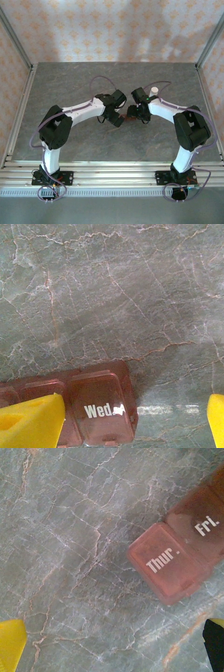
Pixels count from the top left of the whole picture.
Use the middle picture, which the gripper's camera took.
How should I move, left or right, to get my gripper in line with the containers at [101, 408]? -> left
